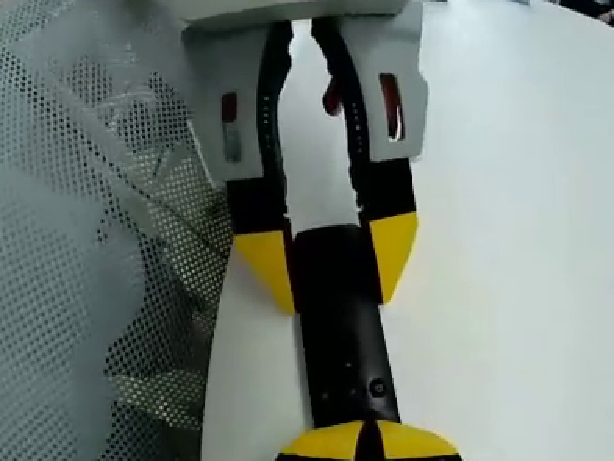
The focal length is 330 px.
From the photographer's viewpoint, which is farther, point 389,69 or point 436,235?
point 436,235

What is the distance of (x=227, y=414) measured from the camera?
14.1cm

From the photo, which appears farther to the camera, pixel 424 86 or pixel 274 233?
pixel 274 233

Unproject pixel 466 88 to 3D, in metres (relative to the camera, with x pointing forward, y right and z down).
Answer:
(0.246, 0.131, -0.130)

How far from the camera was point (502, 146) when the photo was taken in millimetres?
203

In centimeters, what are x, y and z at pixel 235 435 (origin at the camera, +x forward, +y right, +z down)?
(13.5, -3.9, 9.6)

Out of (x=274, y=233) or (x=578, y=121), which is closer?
(x=274, y=233)

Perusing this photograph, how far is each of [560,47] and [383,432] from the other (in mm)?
488

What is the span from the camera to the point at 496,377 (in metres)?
0.125

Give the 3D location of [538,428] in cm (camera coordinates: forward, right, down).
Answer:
(10.6, 10.6, 9.3)

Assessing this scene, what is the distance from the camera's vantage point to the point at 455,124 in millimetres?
221

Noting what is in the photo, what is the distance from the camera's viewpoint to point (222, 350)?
160 millimetres

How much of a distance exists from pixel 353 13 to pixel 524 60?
0.300 m

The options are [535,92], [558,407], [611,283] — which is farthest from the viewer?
[535,92]

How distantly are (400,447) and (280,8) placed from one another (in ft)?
0.454

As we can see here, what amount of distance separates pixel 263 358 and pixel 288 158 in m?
0.133

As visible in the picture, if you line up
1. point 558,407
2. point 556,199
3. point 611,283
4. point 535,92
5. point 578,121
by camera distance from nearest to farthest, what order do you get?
point 558,407, point 611,283, point 556,199, point 578,121, point 535,92

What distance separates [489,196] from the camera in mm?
181

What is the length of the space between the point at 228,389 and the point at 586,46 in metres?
0.603

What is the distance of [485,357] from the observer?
0.132m

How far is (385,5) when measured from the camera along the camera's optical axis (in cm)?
9.0

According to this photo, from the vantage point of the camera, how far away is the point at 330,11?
0.318ft
